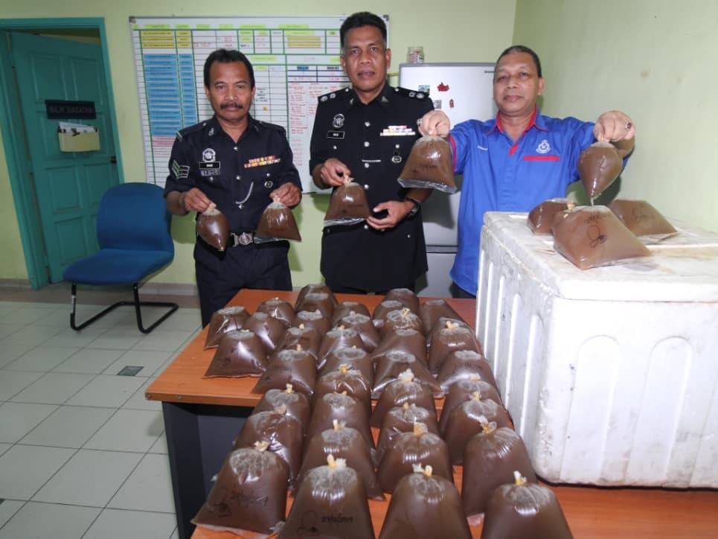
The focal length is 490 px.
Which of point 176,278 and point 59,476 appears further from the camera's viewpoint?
point 176,278

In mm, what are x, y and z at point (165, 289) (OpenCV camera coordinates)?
(-1715, 181, 4303)

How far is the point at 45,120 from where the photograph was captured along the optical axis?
4.31 m

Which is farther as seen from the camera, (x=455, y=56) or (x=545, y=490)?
(x=455, y=56)

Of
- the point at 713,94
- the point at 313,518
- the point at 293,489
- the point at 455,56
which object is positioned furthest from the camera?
the point at 455,56

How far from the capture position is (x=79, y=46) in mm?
4556

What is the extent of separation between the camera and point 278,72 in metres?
3.71

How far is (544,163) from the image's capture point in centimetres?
175

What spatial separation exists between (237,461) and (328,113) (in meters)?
1.73

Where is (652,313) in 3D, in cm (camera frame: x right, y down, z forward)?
(48, 7, 80)

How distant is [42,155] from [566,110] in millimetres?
4280

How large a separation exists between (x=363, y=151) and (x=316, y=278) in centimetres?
203

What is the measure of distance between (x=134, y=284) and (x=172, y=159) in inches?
62.0

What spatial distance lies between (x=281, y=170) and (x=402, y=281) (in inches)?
31.5

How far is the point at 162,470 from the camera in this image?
212cm

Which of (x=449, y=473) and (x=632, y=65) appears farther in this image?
(x=632, y=65)

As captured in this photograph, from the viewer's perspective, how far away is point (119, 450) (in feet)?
7.38

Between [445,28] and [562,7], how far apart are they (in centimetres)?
125

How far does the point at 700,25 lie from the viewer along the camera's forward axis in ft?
4.48

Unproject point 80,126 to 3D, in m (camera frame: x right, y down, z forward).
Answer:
(-2.61, -1.34, 4.54)

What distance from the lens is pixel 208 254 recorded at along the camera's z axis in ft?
7.38

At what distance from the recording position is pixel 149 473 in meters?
2.10

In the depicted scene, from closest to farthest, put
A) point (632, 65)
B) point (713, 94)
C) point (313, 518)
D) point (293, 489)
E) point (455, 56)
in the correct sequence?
point (313, 518) < point (293, 489) < point (713, 94) < point (632, 65) < point (455, 56)
